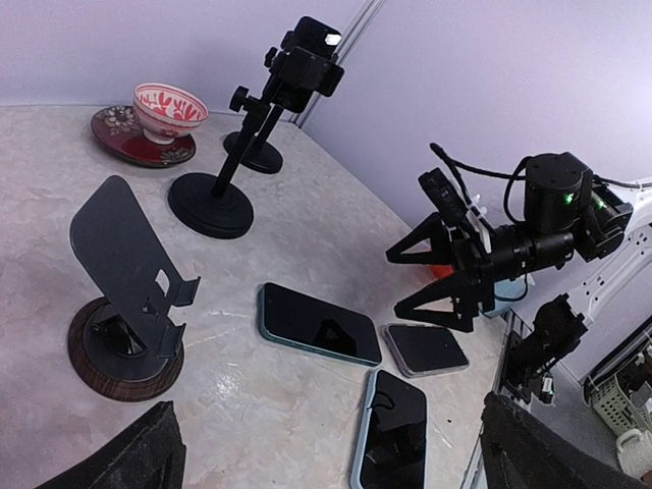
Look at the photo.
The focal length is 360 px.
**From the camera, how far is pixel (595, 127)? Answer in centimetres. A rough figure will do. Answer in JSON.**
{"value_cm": 58}

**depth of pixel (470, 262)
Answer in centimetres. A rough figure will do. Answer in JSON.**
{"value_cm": 32}

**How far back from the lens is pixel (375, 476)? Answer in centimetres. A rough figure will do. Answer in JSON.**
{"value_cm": 26}

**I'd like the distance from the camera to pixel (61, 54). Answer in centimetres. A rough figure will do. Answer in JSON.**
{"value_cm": 37}

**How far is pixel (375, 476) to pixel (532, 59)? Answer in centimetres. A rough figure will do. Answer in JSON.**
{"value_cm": 81}

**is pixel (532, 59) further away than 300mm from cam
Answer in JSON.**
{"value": true}

